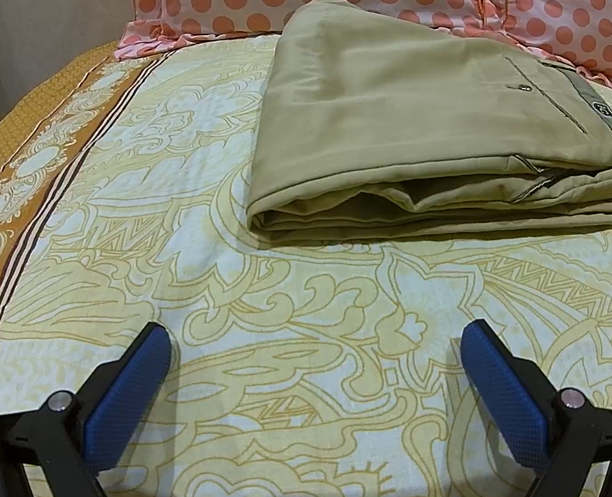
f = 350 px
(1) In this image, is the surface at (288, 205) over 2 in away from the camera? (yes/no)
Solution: Yes.
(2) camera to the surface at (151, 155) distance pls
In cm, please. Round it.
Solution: 19
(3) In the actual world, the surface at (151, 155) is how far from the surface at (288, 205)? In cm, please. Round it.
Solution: 11
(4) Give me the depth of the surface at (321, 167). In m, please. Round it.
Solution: 0.13
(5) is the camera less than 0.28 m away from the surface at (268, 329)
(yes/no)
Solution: Yes.
